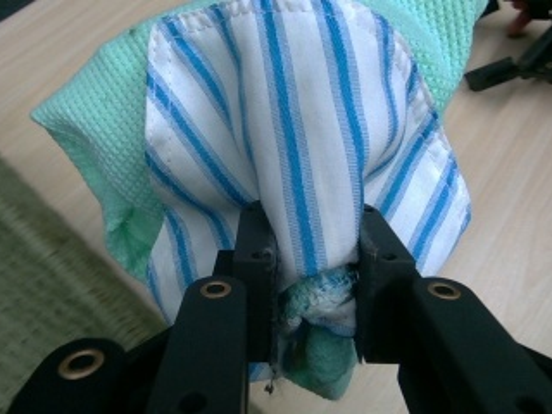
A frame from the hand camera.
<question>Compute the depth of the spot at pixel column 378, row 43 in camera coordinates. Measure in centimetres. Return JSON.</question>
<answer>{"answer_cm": 8.8}</answer>
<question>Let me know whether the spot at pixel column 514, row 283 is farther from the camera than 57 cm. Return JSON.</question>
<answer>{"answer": false}</answer>
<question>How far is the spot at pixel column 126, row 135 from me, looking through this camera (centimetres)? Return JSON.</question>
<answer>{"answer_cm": 10.2}</answer>
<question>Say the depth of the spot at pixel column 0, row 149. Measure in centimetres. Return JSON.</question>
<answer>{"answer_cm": 31.3}</answer>
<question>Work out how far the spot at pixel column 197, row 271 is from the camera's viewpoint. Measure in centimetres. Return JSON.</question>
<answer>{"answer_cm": 10.9}</answer>
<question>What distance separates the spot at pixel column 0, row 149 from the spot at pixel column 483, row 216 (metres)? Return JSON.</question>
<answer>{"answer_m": 0.407}</answer>
